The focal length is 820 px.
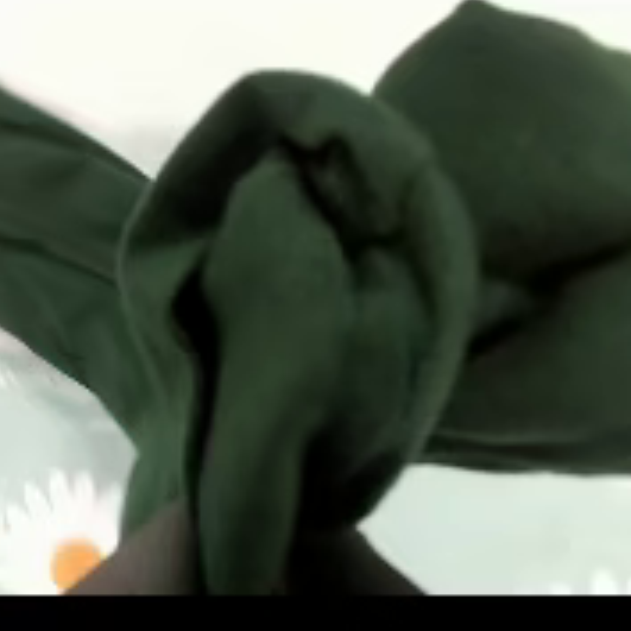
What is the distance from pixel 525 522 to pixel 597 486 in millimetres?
40

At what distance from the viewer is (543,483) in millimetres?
441

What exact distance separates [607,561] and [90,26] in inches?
16.81

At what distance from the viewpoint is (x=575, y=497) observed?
43.7 cm

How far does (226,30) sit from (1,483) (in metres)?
0.314

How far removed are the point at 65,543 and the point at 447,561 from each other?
0.762 feet

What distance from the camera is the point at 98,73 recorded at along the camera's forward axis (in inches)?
19.77

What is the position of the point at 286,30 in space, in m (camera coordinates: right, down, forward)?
(-0.017, -0.165, 0.480)

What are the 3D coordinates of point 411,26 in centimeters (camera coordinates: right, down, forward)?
(5.2, -15.9, 46.5)

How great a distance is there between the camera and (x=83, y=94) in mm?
503

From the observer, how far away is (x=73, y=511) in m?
0.495

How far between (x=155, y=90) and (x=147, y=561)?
40.3 cm

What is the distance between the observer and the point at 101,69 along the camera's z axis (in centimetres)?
50.2

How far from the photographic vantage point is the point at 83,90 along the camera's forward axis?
19.82 inches

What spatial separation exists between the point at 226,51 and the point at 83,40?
9.5 cm

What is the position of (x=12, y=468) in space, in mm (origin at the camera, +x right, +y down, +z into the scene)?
(-193, 98, 504)

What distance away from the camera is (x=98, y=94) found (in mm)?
501

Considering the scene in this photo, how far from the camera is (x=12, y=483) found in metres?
0.504
